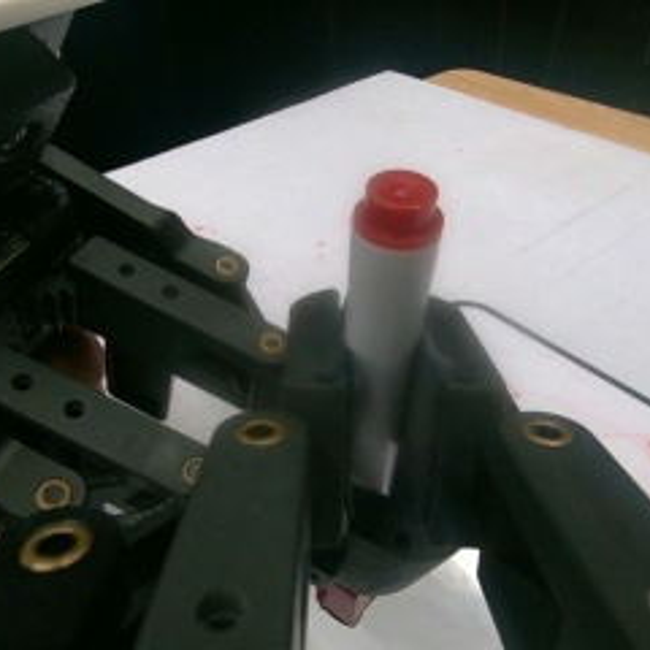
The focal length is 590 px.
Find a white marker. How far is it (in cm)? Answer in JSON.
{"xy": [396, 236], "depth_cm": 7.3}
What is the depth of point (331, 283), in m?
0.318
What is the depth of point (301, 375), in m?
0.078
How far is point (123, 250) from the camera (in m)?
0.129
